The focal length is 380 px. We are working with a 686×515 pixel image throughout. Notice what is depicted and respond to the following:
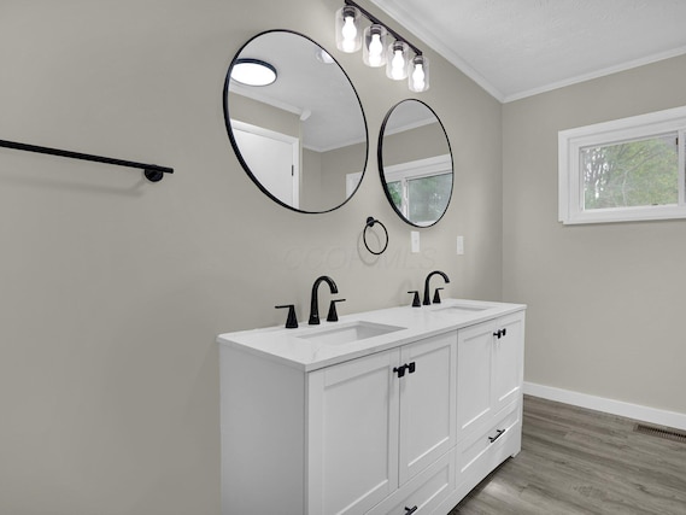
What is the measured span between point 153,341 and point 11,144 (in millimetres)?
646

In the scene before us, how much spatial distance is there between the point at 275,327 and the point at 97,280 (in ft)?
2.08

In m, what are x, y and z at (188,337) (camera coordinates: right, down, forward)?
(-0.52, 0.27, 1.33)

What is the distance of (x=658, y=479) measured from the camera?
189 cm

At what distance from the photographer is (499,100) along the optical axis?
3.24m

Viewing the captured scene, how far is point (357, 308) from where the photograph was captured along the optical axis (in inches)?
76.0

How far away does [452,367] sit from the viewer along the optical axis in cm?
157

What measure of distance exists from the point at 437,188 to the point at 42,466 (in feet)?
7.25

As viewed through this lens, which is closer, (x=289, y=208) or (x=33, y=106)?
(x=33, y=106)

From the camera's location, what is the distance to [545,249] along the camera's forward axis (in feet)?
10.0

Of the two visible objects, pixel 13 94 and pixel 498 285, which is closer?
pixel 13 94

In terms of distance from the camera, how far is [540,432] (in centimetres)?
244

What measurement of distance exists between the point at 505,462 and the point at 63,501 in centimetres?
199

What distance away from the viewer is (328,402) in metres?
1.10

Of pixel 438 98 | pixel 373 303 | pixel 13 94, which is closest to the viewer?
pixel 13 94

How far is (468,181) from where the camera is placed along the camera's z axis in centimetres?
281

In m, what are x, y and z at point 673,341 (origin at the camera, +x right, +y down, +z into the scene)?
(2.24, 0.57, 2.52)

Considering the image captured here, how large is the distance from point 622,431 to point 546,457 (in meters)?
0.76

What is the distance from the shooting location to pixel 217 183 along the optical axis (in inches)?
55.4

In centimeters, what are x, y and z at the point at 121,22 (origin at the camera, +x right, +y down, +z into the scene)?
(-67, -71, 119)

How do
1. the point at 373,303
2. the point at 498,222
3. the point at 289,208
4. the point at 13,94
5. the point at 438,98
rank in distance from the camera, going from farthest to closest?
the point at 498,222 > the point at 438,98 > the point at 373,303 > the point at 289,208 > the point at 13,94

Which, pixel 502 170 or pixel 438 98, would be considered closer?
pixel 438 98

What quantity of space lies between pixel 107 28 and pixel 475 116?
2459 millimetres
